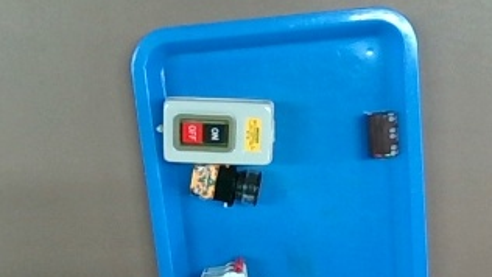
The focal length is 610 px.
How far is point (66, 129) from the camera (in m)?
0.59
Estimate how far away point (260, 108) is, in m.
0.54
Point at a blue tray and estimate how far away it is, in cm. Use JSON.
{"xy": [332, 237], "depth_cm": 61.4}
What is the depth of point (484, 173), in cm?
60.2
